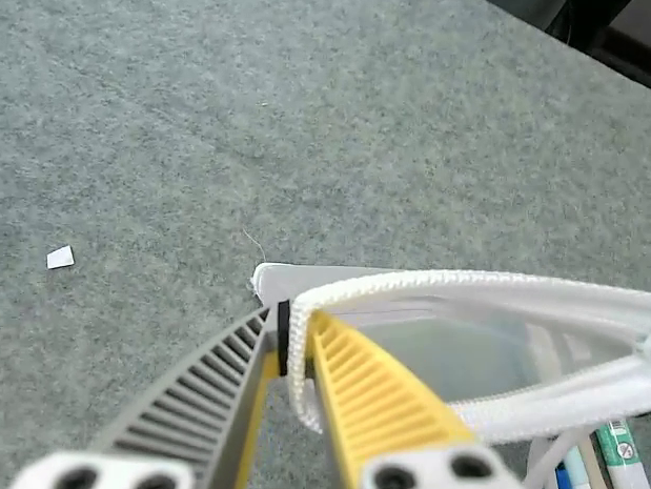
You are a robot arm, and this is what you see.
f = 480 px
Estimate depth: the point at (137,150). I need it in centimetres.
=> 31.9
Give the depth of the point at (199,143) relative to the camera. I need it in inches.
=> 13.0
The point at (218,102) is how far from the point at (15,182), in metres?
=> 0.142
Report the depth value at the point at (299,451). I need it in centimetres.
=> 28.3
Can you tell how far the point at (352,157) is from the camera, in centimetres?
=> 35.1
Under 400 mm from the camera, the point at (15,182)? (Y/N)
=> Y
